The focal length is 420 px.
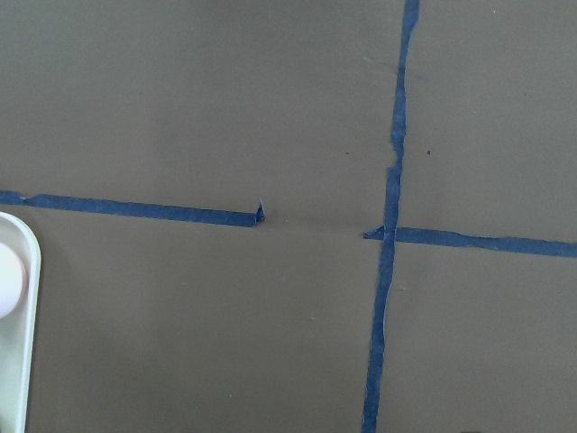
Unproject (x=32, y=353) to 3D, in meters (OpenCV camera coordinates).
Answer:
(-0.192, 0.103, 0.310)

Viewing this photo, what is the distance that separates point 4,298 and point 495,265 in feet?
1.100

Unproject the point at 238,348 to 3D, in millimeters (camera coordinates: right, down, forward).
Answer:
(-37, 96, 299)

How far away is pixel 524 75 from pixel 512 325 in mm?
170

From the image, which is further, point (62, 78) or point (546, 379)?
point (62, 78)

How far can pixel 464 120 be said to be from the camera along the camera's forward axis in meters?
0.285

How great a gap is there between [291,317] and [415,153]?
0.143 meters

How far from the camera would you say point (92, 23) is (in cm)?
30.6

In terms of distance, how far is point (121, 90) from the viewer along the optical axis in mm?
304

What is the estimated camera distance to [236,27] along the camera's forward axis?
29.7 centimetres

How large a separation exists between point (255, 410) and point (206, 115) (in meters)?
0.215

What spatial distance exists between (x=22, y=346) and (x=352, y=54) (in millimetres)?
321

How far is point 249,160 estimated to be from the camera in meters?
0.297

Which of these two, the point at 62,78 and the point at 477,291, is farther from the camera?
the point at 62,78

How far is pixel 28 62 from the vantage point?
0.310 meters

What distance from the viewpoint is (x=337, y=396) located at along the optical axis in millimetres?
294

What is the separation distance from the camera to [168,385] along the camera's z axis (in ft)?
0.994

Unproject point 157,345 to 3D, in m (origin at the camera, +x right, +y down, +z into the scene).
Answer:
(-0.096, 0.095, 0.304)

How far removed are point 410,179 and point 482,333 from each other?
11.6 cm

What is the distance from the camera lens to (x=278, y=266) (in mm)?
296

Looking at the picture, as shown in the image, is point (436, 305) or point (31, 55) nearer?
point (436, 305)
